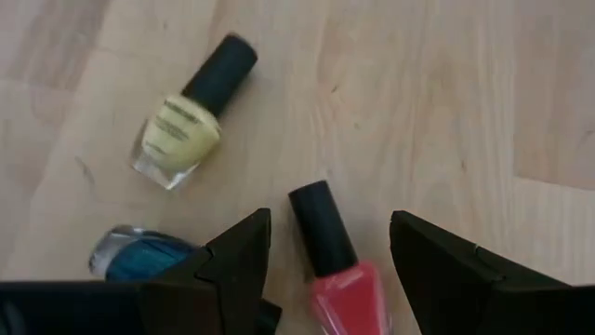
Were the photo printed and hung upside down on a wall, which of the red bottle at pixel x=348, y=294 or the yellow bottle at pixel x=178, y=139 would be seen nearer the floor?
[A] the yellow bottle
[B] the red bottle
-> A
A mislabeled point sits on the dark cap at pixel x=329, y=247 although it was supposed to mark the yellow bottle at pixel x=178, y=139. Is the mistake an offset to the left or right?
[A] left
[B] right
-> B
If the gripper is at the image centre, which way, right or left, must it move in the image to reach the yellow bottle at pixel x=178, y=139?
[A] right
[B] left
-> B
